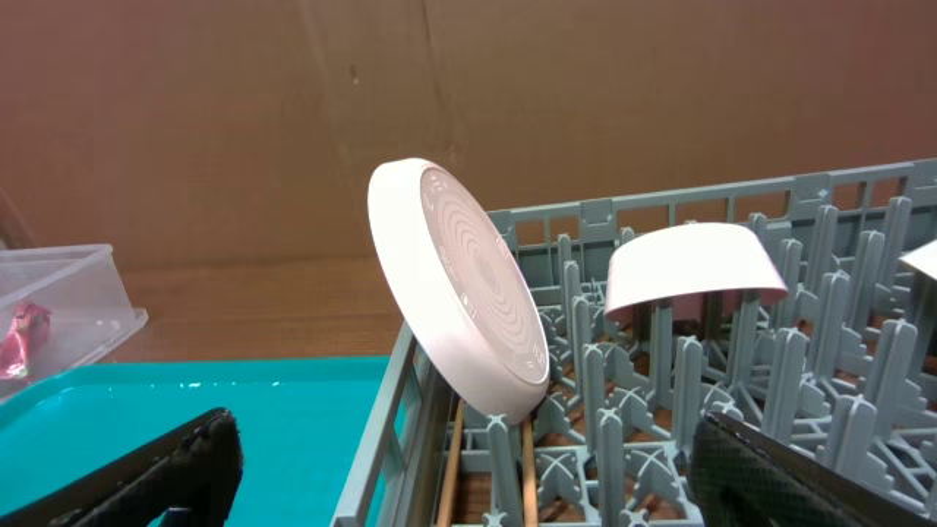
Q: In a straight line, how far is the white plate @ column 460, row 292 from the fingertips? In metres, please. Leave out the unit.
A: 0.150
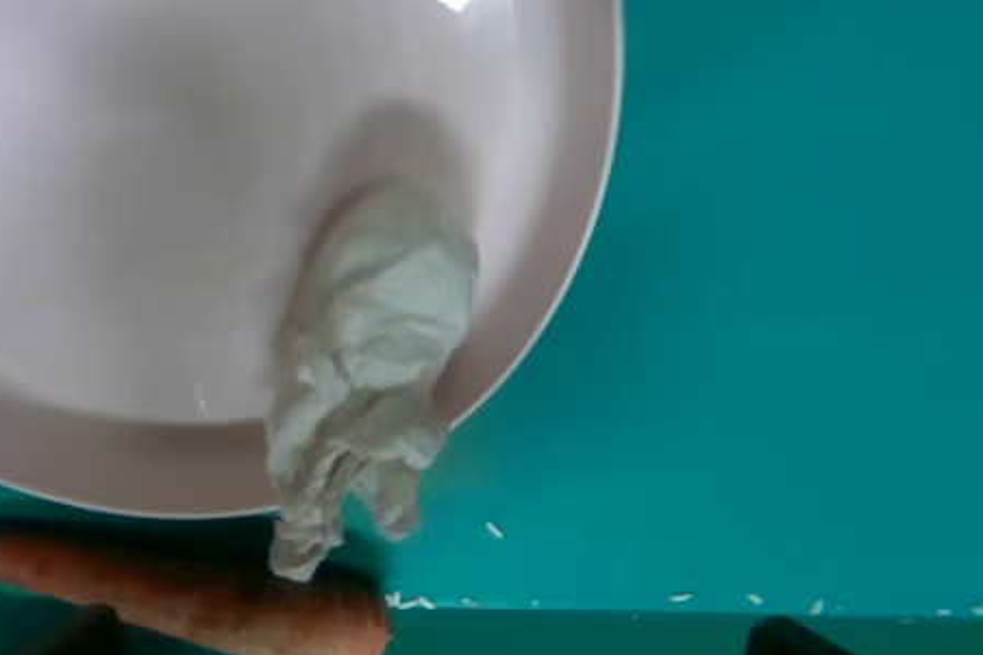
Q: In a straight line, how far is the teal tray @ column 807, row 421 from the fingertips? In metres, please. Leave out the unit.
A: 0.150
